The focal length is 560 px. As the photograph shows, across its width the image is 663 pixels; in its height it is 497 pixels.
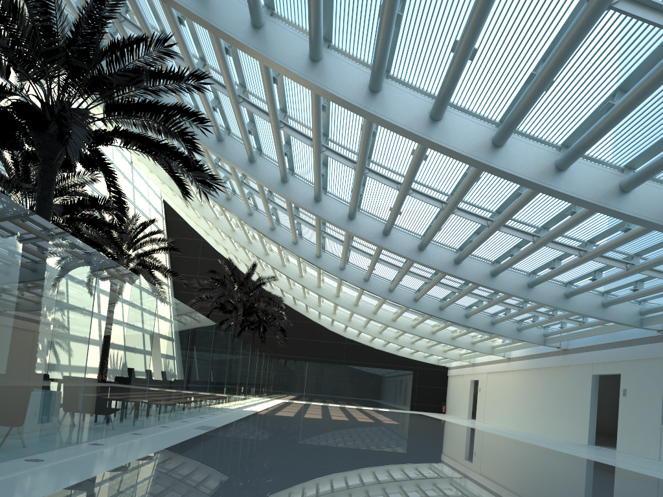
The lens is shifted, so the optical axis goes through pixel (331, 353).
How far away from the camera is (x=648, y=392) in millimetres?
14932

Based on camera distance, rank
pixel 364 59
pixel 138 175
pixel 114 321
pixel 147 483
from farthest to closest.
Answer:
1. pixel 138 175
2. pixel 114 321
3. pixel 364 59
4. pixel 147 483

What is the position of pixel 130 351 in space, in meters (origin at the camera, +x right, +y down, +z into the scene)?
(-3.35, -0.04, 9.42)

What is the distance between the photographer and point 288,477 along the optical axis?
6.77 meters

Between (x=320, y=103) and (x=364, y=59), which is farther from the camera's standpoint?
(x=320, y=103)

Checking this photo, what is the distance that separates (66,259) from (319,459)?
456 centimetres

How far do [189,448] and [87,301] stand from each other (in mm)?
2629

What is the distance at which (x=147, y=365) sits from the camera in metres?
10.4

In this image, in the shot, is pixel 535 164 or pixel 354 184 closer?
pixel 535 164

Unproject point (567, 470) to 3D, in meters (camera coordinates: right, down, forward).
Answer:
(4.33, 2.15, 10.36)

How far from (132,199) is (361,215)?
72.3 ft

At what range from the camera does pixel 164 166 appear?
9802 millimetres

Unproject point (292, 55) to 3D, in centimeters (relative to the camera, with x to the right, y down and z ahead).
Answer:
(-56, -423, 801)

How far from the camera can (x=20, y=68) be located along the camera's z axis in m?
7.65

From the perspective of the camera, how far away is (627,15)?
511 centimetres

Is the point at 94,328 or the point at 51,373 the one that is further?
the point at 94,328

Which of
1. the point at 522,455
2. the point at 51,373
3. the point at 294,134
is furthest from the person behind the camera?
the point at 522,455

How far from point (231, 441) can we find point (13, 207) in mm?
5582

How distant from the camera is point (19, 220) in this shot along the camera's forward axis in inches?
227

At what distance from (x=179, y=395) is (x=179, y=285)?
27368 millimetres

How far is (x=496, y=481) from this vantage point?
8.13 metres

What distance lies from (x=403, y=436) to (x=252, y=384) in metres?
12.7

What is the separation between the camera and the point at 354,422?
1932 cm
